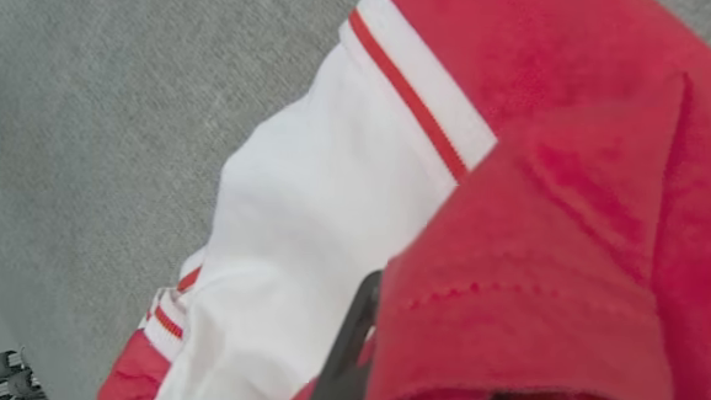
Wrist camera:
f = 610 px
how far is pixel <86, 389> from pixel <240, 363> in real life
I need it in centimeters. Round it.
10
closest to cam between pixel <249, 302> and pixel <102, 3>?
pixel <249, 302>
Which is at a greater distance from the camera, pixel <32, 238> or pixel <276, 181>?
pixel <32, 238>
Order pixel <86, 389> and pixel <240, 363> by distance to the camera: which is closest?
pixel <240, 363>
